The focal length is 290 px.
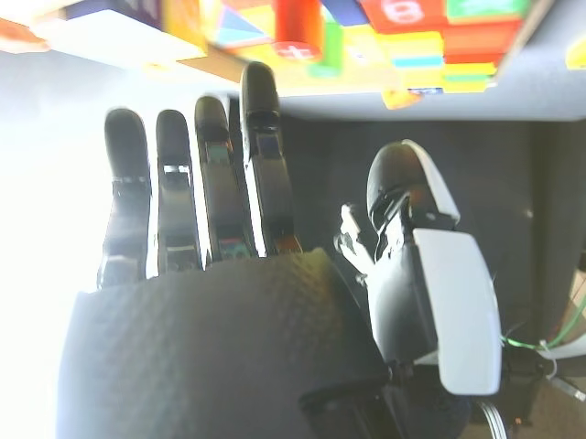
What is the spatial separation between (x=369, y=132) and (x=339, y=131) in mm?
75

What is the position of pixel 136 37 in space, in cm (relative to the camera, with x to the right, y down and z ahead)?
(-7.9, -10.0, 14.0)

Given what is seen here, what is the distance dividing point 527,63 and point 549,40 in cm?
6.2

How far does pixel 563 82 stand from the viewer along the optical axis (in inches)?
12.04

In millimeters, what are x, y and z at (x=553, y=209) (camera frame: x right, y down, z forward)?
(780, -77, 840)

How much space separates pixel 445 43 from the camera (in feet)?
0.446

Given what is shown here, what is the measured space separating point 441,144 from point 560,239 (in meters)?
0.510

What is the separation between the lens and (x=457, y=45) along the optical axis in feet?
0.448

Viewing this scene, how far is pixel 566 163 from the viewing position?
0.786 m

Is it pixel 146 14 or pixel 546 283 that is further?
pixel 546 283

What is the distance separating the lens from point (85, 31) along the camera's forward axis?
12.9 cm

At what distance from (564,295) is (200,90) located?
121.4cm

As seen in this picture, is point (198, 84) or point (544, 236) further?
point (544, 236)

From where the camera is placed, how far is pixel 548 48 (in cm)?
21.4

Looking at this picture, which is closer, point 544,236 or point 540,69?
point 540,69

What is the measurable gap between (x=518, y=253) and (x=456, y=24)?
3.393 ft

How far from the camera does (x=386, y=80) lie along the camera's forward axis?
0.258 metres

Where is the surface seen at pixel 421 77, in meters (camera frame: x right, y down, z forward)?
(0.087, -0.108, 0.195)

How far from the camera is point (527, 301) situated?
95.7 cm

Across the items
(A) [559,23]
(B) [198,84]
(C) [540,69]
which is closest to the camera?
(A) [559,23]

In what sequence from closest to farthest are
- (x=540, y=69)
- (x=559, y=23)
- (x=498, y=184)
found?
(x=559, y=23) → (x=540, y=69) → (x=498, y=184)

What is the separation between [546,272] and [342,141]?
0.804m

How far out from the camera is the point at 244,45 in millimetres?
238
